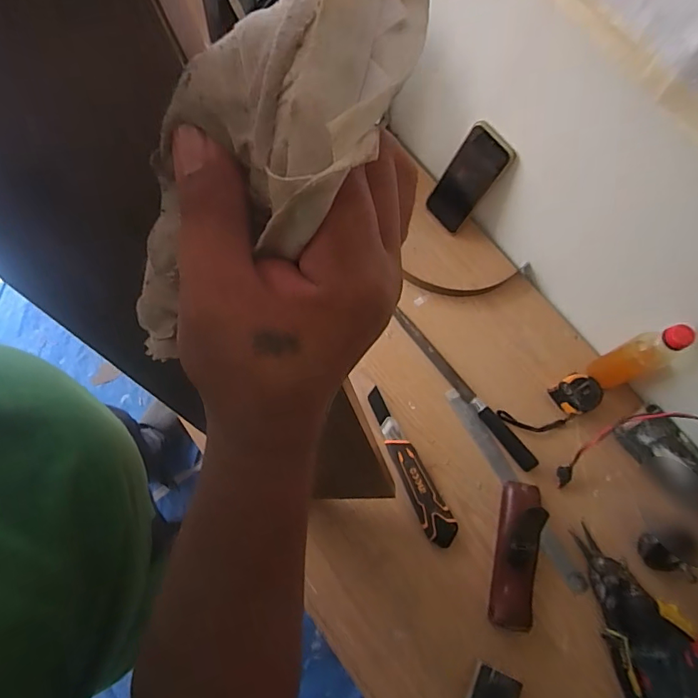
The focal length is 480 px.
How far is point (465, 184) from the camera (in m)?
0.77
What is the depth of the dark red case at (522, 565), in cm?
66.0
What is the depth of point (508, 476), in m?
0.71
